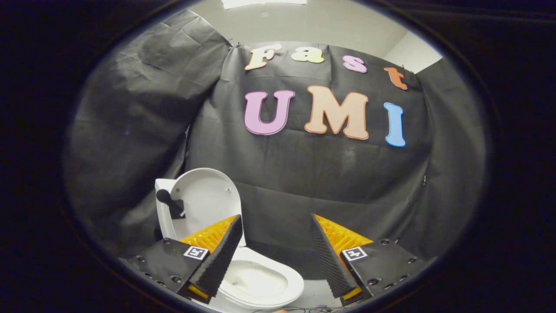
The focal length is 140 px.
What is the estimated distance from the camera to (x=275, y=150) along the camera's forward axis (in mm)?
719

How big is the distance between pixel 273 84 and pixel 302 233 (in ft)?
3.204

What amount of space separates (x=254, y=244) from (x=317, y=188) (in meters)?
0.526

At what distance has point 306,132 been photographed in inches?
26.67

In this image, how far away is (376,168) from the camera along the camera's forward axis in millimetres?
607

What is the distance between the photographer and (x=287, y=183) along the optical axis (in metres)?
0.696

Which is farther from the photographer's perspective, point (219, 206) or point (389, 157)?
point (389, 157)

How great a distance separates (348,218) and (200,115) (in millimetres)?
1140

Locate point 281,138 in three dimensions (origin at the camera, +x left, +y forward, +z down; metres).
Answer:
(-0.002, 0.712, -0.136)

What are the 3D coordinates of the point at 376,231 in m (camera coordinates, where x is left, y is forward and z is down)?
(-0.546, 0.586, 0.456)

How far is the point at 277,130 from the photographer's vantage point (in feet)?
2.350

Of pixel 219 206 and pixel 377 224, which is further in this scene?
pixel 377 224

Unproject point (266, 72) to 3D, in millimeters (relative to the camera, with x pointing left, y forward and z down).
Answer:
(98, 733, -658)

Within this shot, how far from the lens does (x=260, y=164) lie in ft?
2.405

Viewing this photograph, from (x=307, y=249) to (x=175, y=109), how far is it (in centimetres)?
117.6

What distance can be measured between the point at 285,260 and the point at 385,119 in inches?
42.42

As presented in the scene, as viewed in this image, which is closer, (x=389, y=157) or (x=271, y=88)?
(x=389, y=157)

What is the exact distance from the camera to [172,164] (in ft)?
2.286

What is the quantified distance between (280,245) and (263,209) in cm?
26.7

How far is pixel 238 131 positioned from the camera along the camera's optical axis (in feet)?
2.538

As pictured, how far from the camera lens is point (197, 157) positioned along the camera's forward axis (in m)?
0.788
